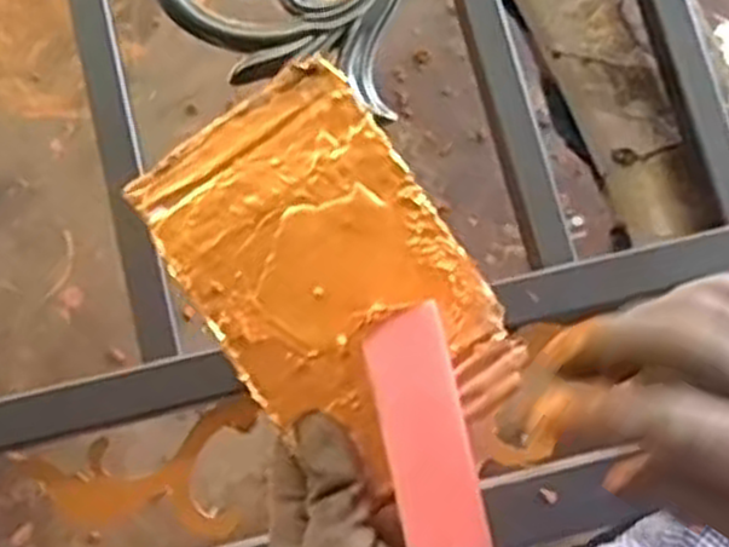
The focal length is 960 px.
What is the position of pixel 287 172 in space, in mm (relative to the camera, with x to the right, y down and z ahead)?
(-34, -44, 418)

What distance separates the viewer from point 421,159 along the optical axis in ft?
4.806

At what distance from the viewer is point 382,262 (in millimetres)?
410

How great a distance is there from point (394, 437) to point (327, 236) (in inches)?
3.69

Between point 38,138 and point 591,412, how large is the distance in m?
1.280

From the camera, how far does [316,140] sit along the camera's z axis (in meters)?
0.421

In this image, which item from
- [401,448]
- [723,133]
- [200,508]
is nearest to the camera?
[401,448]

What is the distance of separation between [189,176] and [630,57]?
400 mm

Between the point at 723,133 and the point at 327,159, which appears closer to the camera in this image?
the point at 327,159

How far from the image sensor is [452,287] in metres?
0.409

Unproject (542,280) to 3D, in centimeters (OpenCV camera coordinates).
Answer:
(11.1, 0.4, 60.4)

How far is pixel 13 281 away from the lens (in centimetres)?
139.5

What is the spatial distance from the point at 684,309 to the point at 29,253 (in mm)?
1240

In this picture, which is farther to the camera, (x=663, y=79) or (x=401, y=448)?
(x=663, y=79)

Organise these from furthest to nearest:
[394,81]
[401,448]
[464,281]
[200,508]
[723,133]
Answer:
[394,81], [723,133], [200,508], [464,281], [401,448]

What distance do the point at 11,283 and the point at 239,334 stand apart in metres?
1.088

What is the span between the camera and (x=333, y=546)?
0.363 m

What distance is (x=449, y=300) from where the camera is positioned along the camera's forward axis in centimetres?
40.8

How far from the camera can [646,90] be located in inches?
27.22

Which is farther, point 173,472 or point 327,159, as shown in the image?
point 173,472

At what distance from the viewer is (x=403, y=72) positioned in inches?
58.48

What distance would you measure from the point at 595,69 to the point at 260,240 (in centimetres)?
37.1

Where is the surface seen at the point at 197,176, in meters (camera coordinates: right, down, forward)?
(-0.074, -0.043, 0.423)
